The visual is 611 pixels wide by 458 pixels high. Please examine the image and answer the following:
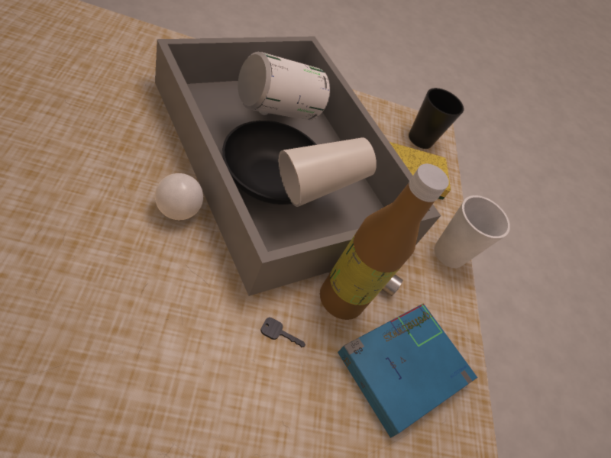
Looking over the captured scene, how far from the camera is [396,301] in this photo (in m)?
0.615

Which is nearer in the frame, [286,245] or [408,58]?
[286,245]

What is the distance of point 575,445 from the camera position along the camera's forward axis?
134.5 cm

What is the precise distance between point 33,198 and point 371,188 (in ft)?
1.472

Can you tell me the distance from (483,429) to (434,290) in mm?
179

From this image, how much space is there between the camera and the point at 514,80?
98.80 inches

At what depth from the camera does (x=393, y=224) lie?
451 mm

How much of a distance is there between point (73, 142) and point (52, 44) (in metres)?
0.202

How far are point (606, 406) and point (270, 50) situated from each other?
146.1 cm

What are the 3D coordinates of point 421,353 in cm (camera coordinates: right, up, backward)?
(13.5, -14.6, -55.3)

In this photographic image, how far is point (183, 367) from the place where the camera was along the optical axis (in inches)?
19.23

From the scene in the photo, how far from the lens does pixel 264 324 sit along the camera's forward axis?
53.8 cm

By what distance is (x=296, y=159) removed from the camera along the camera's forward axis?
1.816 ft

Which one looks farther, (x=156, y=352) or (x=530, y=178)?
(x=530, y=178)

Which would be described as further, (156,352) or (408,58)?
(408,58)

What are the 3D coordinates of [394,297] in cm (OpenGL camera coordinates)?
(11.6, -8.9, -61.7)

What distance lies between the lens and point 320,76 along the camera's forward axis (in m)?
0.654
